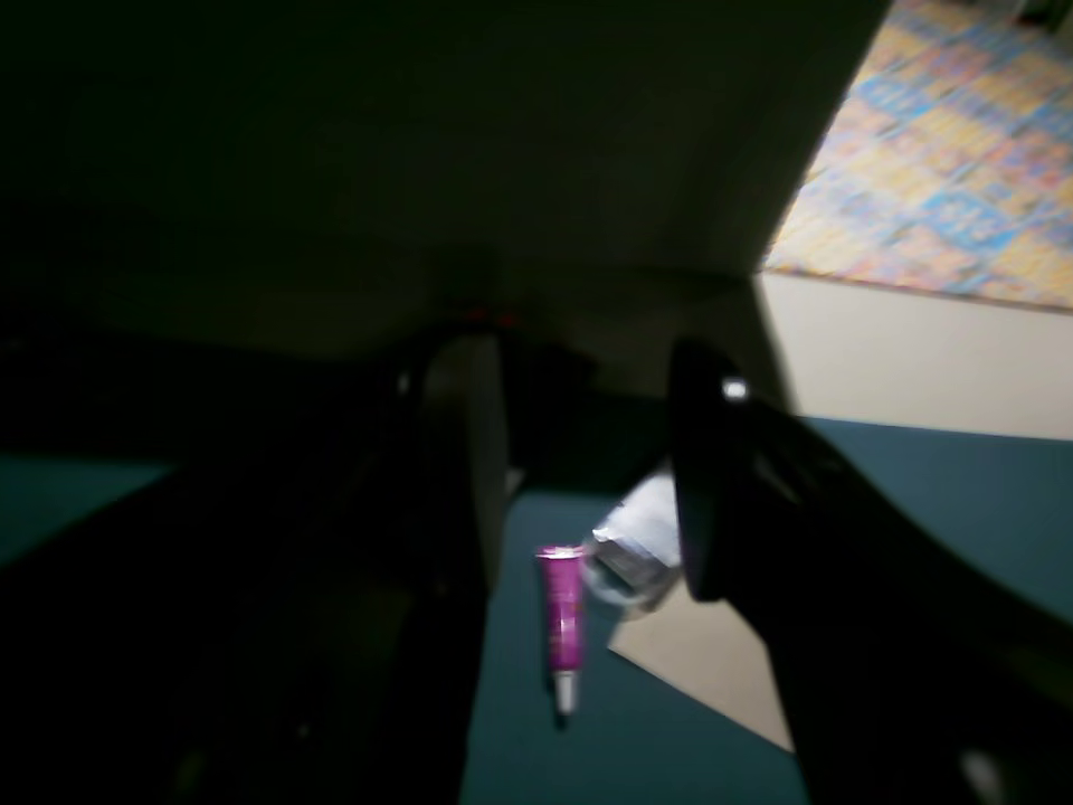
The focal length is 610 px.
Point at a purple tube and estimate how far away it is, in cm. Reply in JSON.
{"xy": [560, 557], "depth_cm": 32.0}
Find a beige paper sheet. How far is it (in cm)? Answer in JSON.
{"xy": [689, 641], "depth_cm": 30.8}
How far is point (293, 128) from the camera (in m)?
0.36
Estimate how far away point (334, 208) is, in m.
0.40
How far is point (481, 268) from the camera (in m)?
0.44
